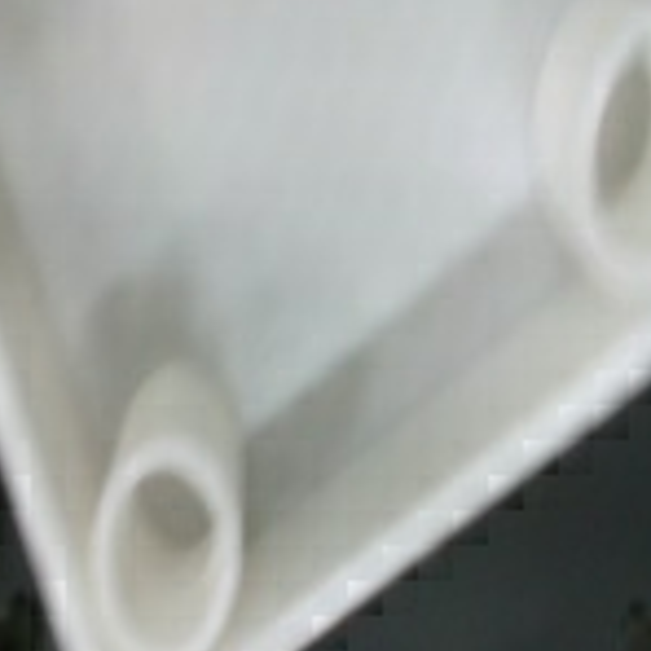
How far does pixel (301, 362) lie from the point of view of this shot in centimeters? A rough figure will do. Return JSON.

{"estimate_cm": 17}

is pixel (213, 340) further away than 30 cm from cam
Return JSON.

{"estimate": false}

How far is pixel (138, 547) from where the picture was taken in centimeters? A rough figure will do. Return JSON.

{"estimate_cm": 16}

